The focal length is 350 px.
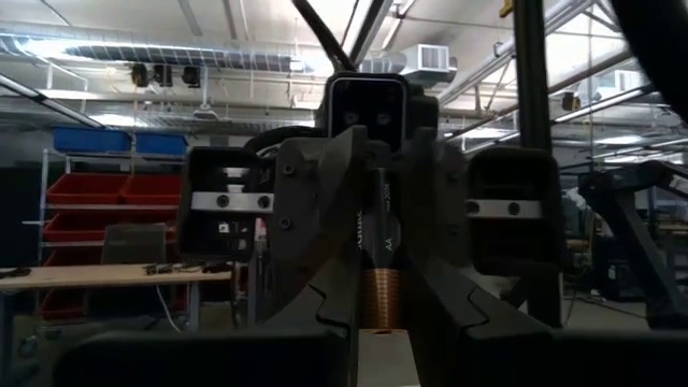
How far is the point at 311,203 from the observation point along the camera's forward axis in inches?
5.89

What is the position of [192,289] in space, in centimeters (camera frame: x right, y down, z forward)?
(-114.6, 69.5, 258.8)

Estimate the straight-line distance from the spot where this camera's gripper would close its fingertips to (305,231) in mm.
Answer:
45

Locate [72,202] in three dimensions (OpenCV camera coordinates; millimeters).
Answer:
(-2407, 52, 3028)

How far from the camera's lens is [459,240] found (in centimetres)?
15.2

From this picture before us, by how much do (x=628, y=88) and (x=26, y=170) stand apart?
6.48 meters

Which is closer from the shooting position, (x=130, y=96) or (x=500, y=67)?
(x=500, y=67)

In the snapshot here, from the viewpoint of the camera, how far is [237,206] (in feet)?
0.55

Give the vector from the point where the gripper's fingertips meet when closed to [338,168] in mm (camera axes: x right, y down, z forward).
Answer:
(-13, -28, 1)

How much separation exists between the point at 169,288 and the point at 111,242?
0.70 metres

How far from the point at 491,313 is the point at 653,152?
6452 millimetres

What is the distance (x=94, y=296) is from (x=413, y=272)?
3399 mm

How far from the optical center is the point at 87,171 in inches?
132.24

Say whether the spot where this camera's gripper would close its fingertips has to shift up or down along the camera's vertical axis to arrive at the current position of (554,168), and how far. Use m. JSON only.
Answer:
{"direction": "up", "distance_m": 0.033}

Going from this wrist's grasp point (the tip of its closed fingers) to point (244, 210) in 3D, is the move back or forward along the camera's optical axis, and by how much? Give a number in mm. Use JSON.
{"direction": "forward", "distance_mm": 59}

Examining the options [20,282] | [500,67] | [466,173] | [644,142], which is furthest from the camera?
[644,142]

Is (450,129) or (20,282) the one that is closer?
(20,282)

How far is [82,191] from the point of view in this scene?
311.1cm

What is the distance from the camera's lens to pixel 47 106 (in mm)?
3954

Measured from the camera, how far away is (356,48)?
3302 mm

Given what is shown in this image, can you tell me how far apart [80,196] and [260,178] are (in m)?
3.70

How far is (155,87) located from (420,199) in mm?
5163

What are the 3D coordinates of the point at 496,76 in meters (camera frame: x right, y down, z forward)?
(1.998, -1.599, 4.618)

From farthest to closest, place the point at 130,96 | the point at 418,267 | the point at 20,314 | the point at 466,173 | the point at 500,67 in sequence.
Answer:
the point at 130,96
the point at 500,67
the point at 20,314
the point at 466,173
the point at 418,267

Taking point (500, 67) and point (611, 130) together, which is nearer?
point (500, 67)

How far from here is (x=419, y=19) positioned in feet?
12.00

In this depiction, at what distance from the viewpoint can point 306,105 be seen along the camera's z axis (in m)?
4.85
